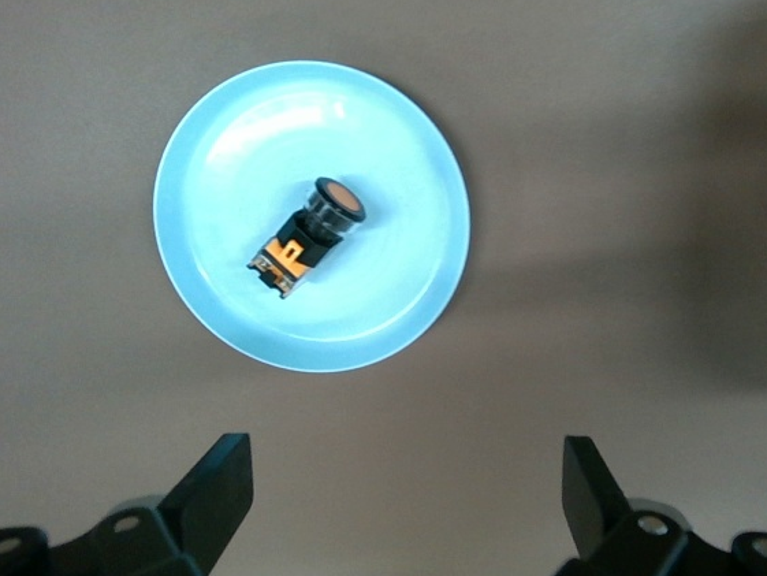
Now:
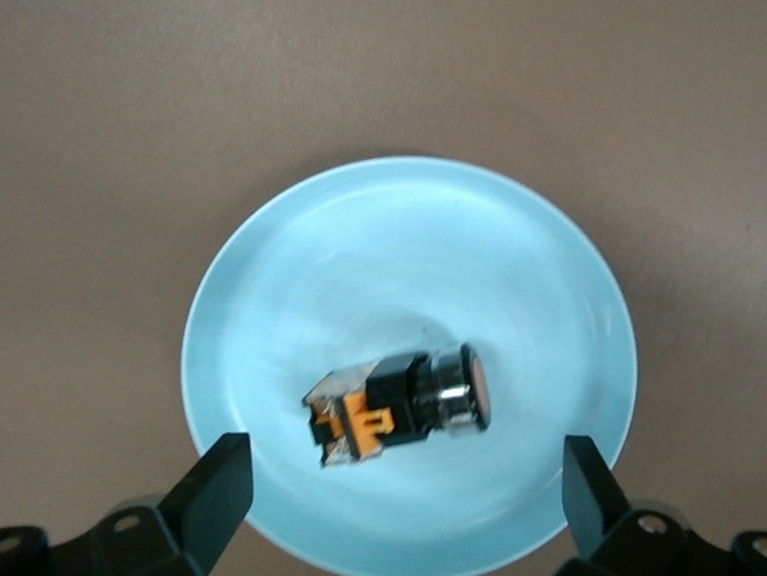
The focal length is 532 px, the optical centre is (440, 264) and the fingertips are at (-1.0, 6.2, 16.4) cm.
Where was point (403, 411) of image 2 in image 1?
[301, 236]
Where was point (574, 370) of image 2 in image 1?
[415, 159]
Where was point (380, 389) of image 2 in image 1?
[283, 232]
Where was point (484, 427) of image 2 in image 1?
[361, 220]
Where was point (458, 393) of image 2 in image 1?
[326, 209]
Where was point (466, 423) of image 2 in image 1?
[349, 224]
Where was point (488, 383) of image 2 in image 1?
[356, 194]
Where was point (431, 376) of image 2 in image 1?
[308, 211]
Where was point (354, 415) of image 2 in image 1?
[278, 255]
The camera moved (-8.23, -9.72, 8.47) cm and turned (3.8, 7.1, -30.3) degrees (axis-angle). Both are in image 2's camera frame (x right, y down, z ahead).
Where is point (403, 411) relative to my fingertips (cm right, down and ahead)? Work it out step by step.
Match in image 1: (301, 236)
Lens distortion: small
Corrected for the turn = (301, 236) rotated by (-3.8, -7.1, 30.3) degrees = (258, 183)
Disparity in y = 183 - 411 = -228 px
Pixels from centre = 183 - 264 = -81 px
Depth = (focal length * move down - pixels from centre * move ahead) / disparity = (532 * (-9.72) - (-81) * 8.47) / (-228) = (-5171.04 - (-686.07)) / (-228) = -4484.97 / (-228) = 19.7 cm
Right of the camera = (x - centre x) * depth / focal length = (403 - 440) * 19.7 / 532 = -1.4 cm
Down from the camera = (y - centre y) * depth / focal length = (411 - 264) * 19.7 / 532 = 5.4 cm
Offset = (right, down, depth) - fingertips = (-1.4, 5.4, 19.7) - (-1.0, 6.2, 16.4) = (-0.4, -0.8, 3.3) cm
Would closing now pinch that exact spot? no
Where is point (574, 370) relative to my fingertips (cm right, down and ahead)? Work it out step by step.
Match in image 1: (415, 159)
Lens distortion: small
Corrected for the turn = (415, 159) rotated by (-3.8, -7.1, 30.3) degrees = (399, 178)
Disparity in y = 178 - 370 = -192 px
Pixels from centre = 178 - 264 = -86 px
Depth = (focal length * move down - pixels from centre * move ahead) / disparity = (532 * (-9.72) - (-86) * 8.47) / (-192) = (-5171.04 - (-728.42)) / (-192) = -4442.62 / (-192) = 23.1 cm
Right of the camera = (x - centre x) * depth / focal length = (574 - 440) * 23.1 / 532 = 5.8 cm
Down from the camera = (y - centre y) * depth / focal length = (370 - 264) * 23.1 / 532 = 4.6 cm
Offset = (right, down, depth) - fingertips = (5.8, 4.6, 23.1) - (-1.0, 6.2, 16.4) = (6.8, -1.6, 6.7) cm
Would closing now pinch that exact spot? no
